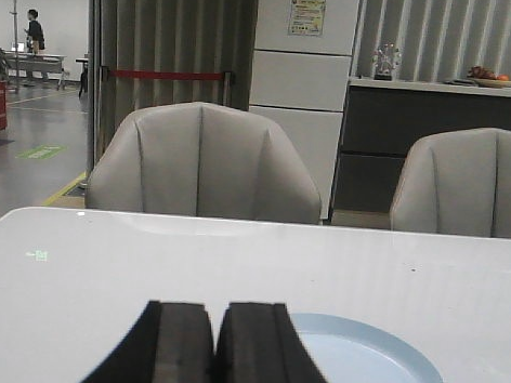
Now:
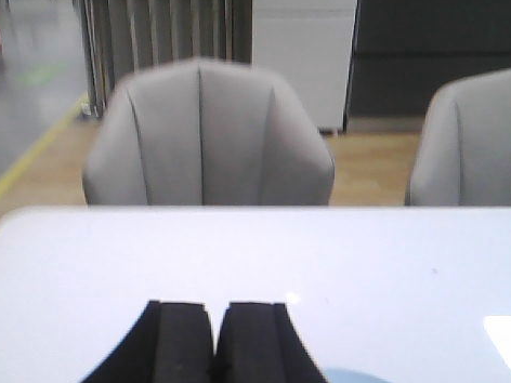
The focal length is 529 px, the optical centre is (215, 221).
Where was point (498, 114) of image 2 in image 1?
[470, 163]
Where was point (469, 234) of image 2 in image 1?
[444, 248]
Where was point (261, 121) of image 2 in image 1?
[255, 158]
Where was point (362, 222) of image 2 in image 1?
[345, 233]
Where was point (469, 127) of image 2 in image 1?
[444, 172]
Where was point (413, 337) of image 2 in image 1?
[391, 305]
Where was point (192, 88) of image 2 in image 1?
[194, 122]
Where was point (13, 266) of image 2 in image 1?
[16, 235]
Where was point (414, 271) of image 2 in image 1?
[393, 266]
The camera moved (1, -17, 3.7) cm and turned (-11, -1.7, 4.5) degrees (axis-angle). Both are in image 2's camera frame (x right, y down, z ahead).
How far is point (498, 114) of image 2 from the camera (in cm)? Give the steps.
In image 1: (470, 163)
Lens distortion: small
Corrected for the turn = (470, 163) rotated by (11, 1.7, -4.5) degrees = (492, 33)
Shift in y = 33 − 114 = -81 px
Pixels from centre = 33 − 221 = -188 px
Depth = (focal length × move down − pixels from centre × move ahead) ÷ shift = (529 × (-17) − (-188) × 3.7) ÷ (-81) = (-8993 − (-695.6)) ÷ (-81) = -8297.4 ÷ (-81) = 102.4 cm
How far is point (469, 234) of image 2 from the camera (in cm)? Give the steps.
In image 1: (444, 248)
Lens distortion: small
Corrected for the turn = (444, 248) rotated by (11, 1.7, -4.5) degrees = (463, 126)
Shift in y = 126 − 234 = -108 px
Pixels from centre = 126 − 221 = -95 px
Depth = (focal length × move down − pixels from centre × move ahead) ÷ shift = (529 × (-17) − (-95) × 3.7) ÷ (-108) = (-8993 − (-351.5)) ÷ (-108) = -8641.5 ÷ (-108) = 80.0 cm
